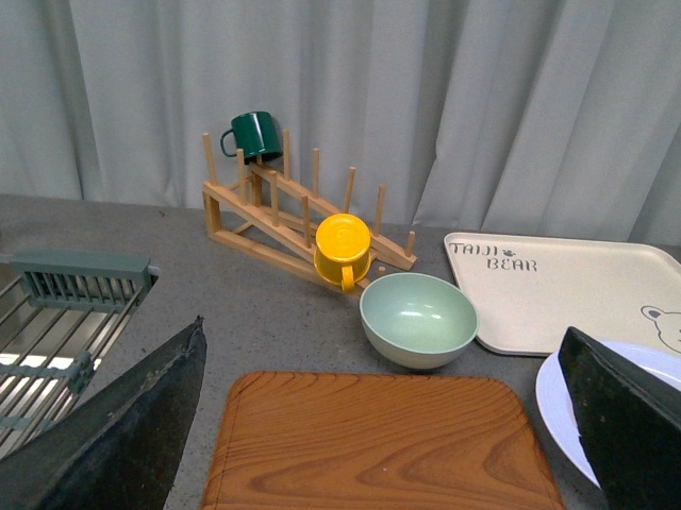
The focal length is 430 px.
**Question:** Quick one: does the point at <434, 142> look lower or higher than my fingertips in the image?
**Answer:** higher

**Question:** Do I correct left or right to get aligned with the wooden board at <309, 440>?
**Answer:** left

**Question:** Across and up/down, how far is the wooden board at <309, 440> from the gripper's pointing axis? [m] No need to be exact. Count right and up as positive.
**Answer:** (-0.04, -0.27)

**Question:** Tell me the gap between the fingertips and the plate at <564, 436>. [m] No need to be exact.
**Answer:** 0.38

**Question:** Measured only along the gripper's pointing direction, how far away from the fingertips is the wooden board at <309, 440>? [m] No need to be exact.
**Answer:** 0.18

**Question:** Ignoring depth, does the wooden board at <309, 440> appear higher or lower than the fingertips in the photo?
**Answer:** lower

